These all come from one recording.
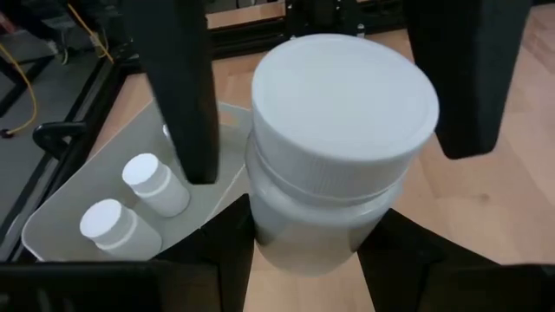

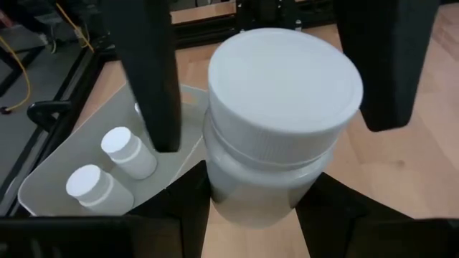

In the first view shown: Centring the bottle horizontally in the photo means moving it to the right.
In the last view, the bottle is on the left.
